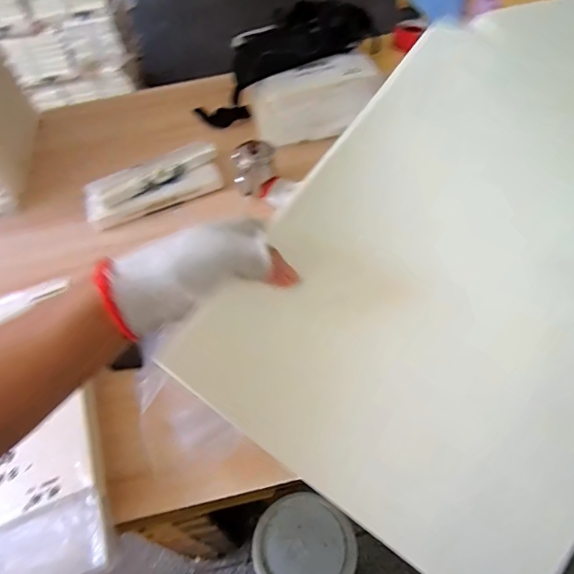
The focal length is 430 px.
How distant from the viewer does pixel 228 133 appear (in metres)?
1.102

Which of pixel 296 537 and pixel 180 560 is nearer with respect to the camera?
pixel 296 537

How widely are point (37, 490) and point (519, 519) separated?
53.3 centimetres

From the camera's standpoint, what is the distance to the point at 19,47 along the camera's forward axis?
2082 millimetres

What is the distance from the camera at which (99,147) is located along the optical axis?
42.46 inches

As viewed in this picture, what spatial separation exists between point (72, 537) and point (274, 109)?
0.886m

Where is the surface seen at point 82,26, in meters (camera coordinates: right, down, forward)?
(-0.992, -1.265, 2.117)

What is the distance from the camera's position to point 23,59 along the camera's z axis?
2115mm

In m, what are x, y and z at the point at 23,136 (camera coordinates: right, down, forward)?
(-0.691, -0.394, 1.134)

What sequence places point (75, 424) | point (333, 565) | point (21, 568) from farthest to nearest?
1. point (333, 565)
2. point (75, 424)
3. point (21, 568)

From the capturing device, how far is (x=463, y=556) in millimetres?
262

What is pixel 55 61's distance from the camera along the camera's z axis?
2163mm

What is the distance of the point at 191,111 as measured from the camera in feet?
3.811

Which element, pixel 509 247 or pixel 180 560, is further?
pixel 180 560

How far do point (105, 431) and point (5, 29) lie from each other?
2.204 m

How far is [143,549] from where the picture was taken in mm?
1204

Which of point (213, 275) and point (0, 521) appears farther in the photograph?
point (0, 521)

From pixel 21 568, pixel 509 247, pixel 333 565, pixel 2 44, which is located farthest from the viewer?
pixel 2 44

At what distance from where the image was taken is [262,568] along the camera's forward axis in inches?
39.77

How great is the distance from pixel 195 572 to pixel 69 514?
862 millimetres

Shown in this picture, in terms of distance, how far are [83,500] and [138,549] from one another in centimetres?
85.8

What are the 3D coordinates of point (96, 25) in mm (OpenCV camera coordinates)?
(-920, -1259, 2103)

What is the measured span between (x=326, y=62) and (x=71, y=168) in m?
0.674
